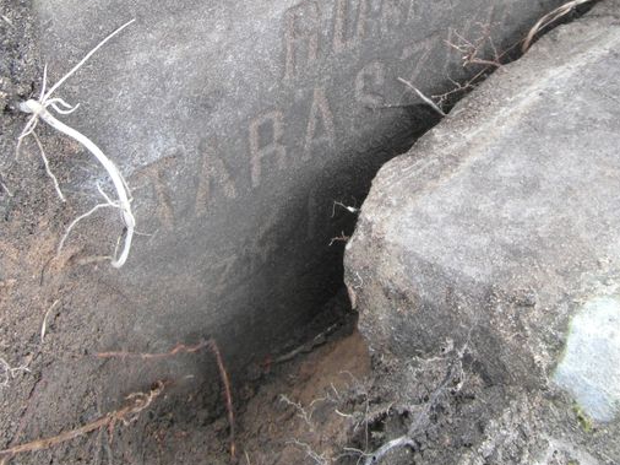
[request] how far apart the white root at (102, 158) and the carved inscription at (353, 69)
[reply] Looks like 0.231 m.
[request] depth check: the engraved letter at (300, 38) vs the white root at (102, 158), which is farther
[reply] The engraved letter is farther.
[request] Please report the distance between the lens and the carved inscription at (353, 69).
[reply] 0.854 m, roughly.
